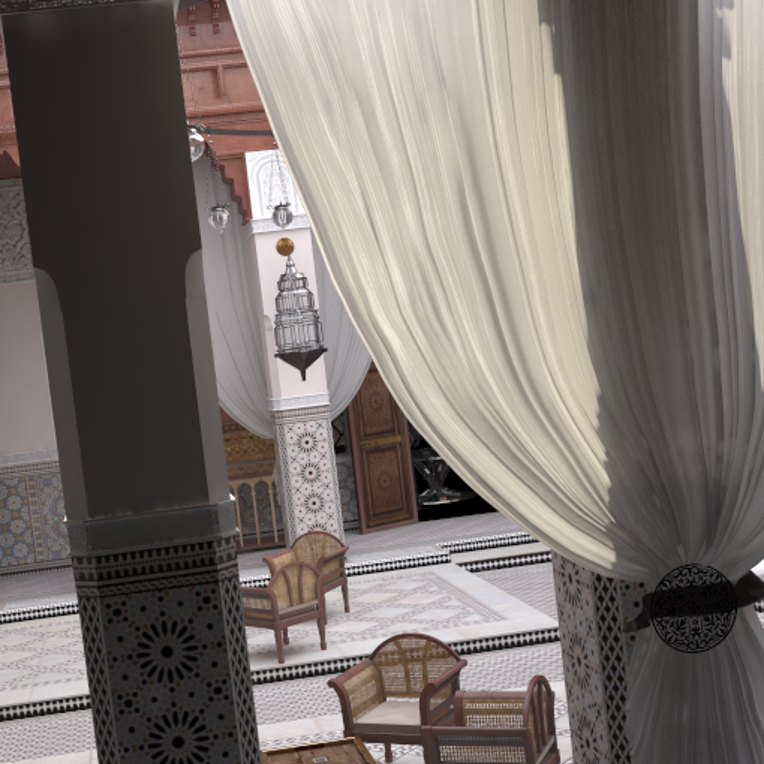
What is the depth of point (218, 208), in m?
4.656
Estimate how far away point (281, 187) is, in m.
4.864
